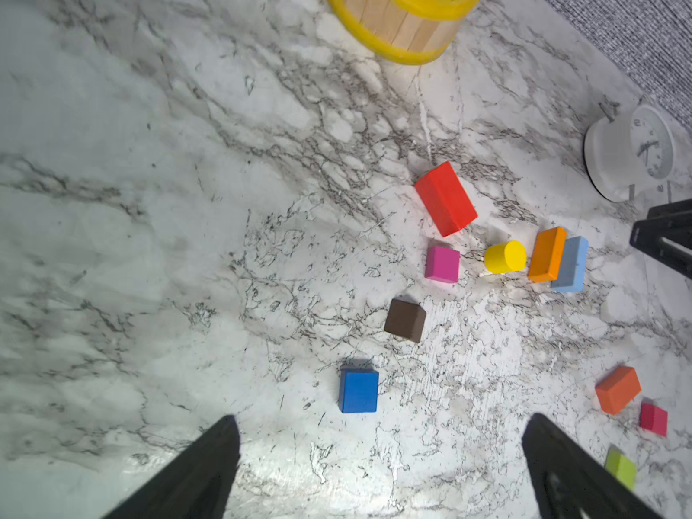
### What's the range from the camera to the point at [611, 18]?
41.5 cm

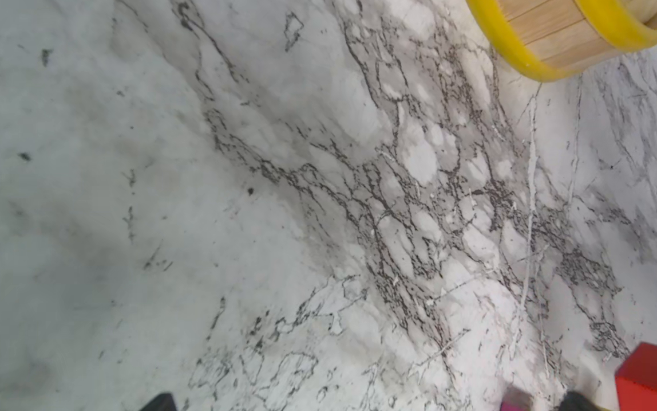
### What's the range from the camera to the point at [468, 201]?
20.9 cm

